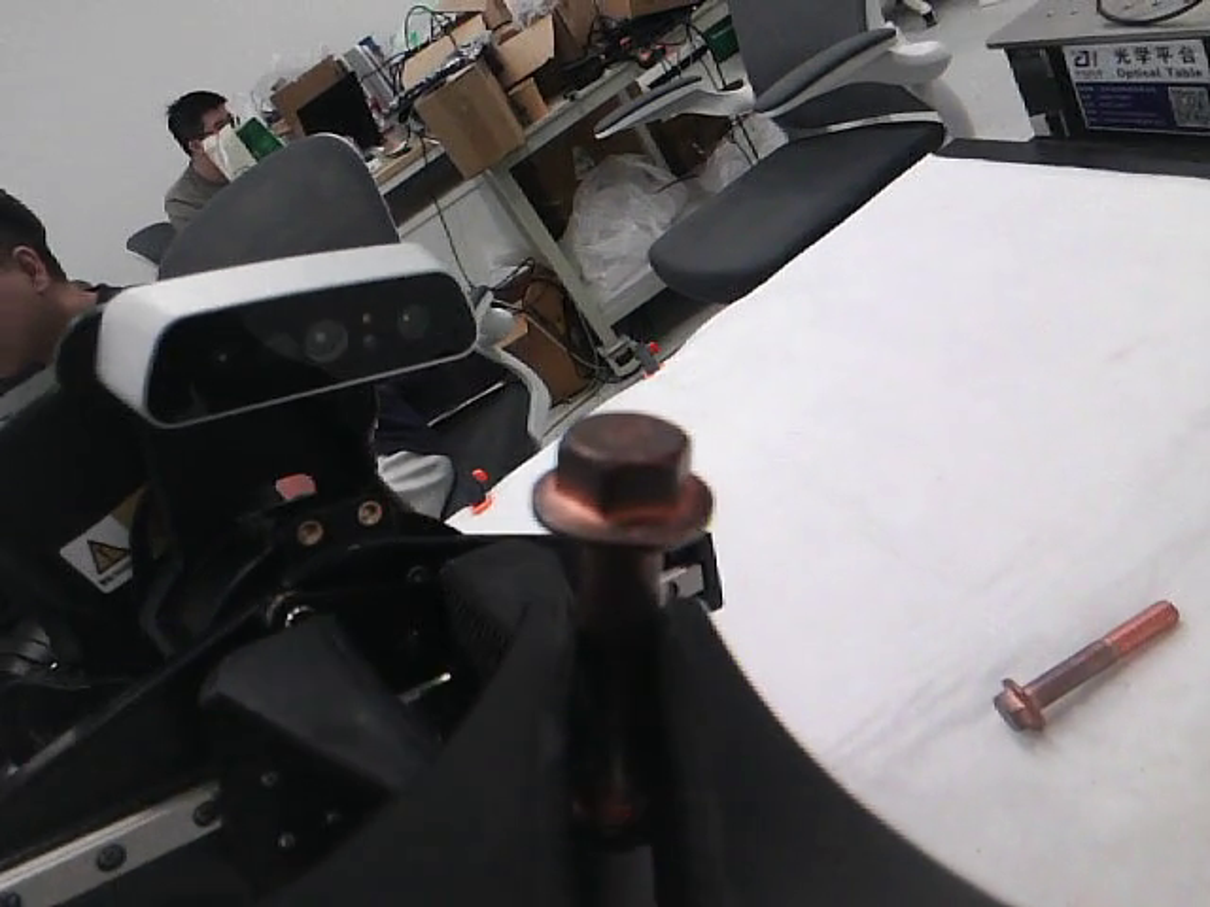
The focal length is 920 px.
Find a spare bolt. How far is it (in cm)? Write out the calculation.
Location: (1089, 667)
Opposite edges: (1004, 720), (1158, 601)
Size in the image = sqrt((1158 - 1004)^2 + (720 - 601)^2) = 195 px
True size: about 7.0 cm
Depth = focal length * true size / size in the image = 920 * 7.0 / 195 = 33.0 cm
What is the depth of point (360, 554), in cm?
15.7
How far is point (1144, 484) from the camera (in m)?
0.38
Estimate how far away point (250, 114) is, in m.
3.12
